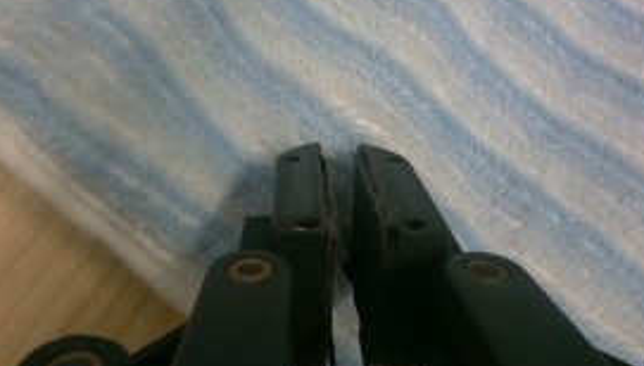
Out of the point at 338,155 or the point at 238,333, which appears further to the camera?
the point at 338,155

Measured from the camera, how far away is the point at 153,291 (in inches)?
4.27

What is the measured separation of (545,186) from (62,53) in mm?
123

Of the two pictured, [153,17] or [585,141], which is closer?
[153,17]

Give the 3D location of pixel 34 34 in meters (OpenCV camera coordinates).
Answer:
(-0.065, -0.034, 0.112)

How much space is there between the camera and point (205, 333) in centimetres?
6.1

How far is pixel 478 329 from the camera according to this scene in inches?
2.52

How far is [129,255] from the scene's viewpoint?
109 mm

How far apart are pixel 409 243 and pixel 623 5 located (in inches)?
4.69

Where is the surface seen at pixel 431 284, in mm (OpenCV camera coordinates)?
(16, 15, 80)

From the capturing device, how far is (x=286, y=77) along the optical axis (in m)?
0.126

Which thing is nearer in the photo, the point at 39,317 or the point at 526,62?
the point at 39,317

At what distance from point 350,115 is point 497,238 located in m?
0.049

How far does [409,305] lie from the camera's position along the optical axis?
0.082 meters

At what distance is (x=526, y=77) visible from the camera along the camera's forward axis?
0.460ft

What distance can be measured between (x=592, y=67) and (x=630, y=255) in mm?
52

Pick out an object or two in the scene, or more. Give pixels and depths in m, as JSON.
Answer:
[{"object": "towel", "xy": [500, 32], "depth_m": 0.141}]

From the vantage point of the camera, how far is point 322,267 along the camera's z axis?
80 millimetres
